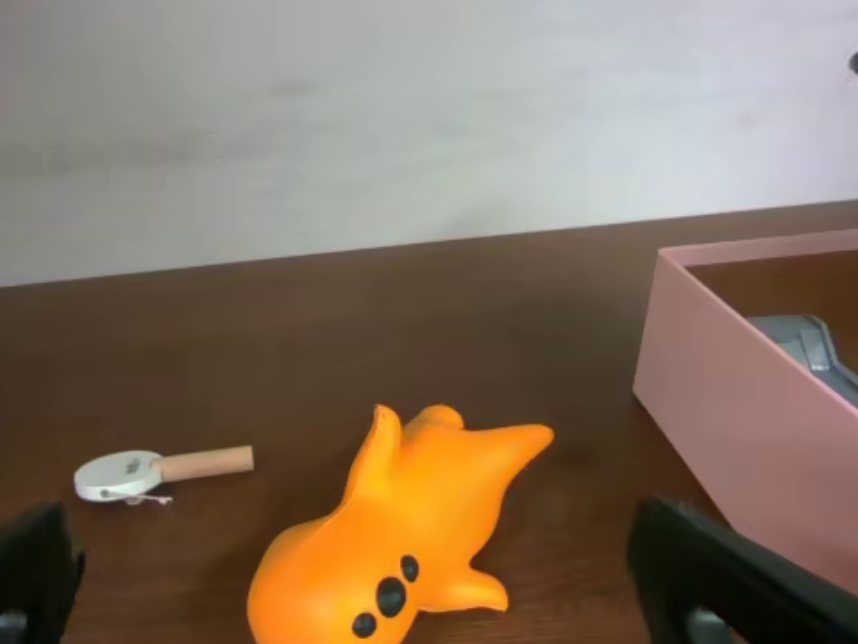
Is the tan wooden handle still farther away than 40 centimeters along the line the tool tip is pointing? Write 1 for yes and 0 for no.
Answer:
0
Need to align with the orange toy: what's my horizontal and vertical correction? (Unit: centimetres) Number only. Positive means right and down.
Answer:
(+0.2, +10.2)
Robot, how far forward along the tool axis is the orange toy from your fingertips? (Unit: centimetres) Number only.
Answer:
8.2
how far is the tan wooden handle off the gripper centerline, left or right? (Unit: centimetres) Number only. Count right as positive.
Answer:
-8.1
